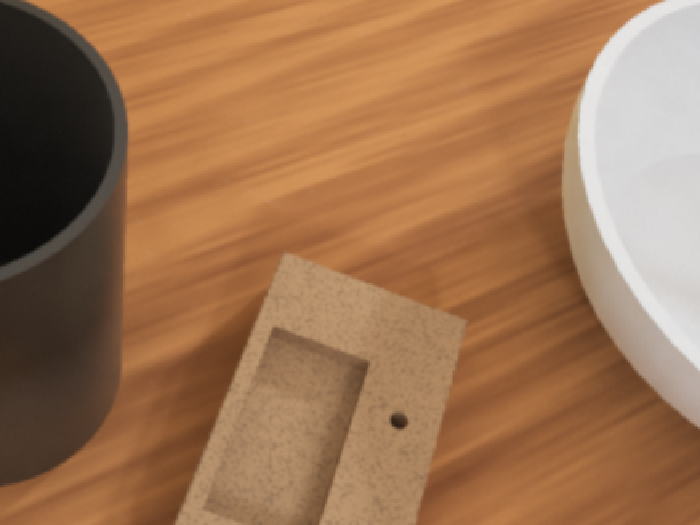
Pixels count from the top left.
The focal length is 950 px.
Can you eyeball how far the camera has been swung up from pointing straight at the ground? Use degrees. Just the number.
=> 32
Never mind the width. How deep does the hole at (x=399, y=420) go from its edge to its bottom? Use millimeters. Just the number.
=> 9
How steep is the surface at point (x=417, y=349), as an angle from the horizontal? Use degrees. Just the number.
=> 0
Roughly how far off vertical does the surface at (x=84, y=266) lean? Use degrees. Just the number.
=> 0
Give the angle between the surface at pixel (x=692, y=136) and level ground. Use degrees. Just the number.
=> 43
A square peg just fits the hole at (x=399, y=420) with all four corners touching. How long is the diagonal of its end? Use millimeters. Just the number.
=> 5
